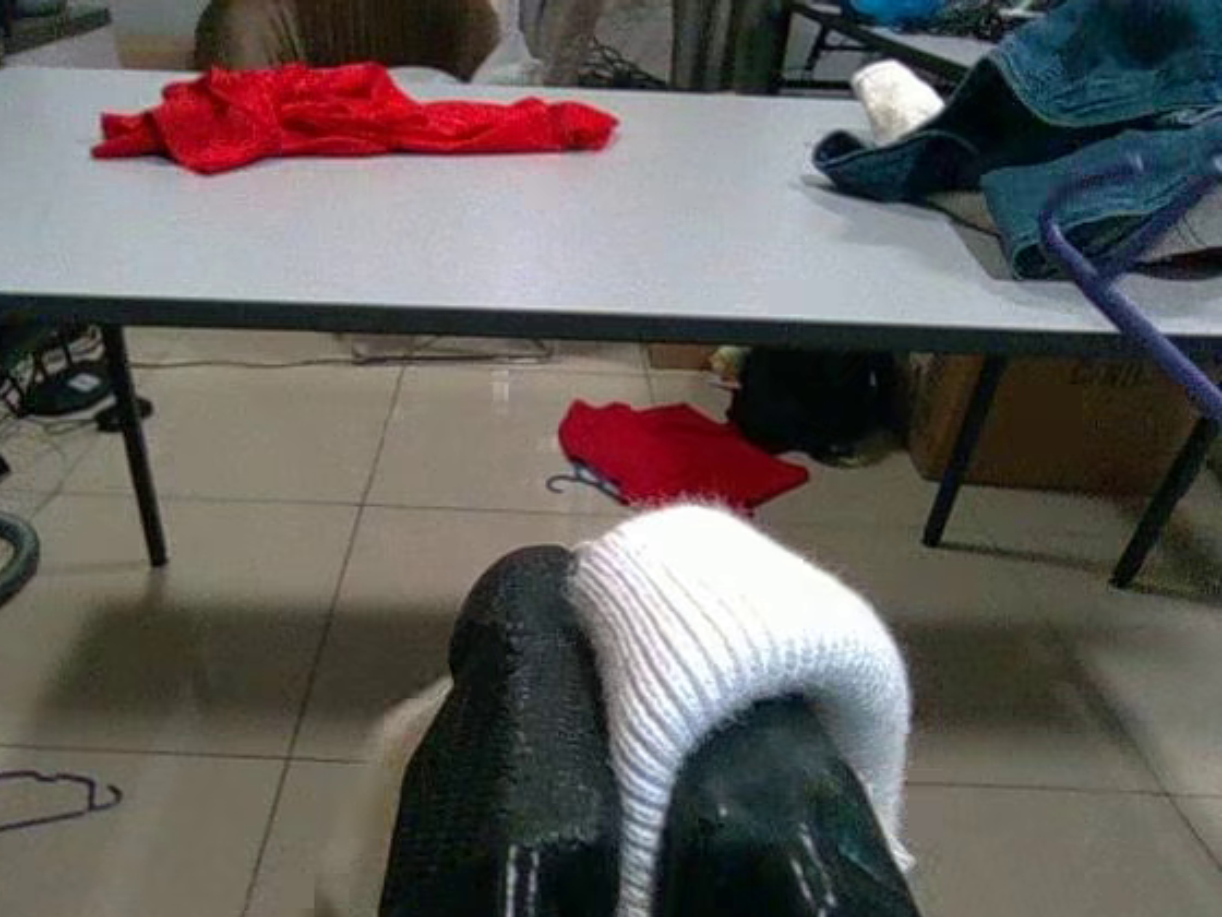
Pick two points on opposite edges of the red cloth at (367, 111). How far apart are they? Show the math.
Physical size ~ 39.5 cm
Endpoints: (102, 128), (542, 100)
Size in the image = sqrt((542 - 102)**2 + (128 - 100)**2) = 441 px
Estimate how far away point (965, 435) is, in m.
1.325
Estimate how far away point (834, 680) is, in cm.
6.7
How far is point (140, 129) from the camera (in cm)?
72.7
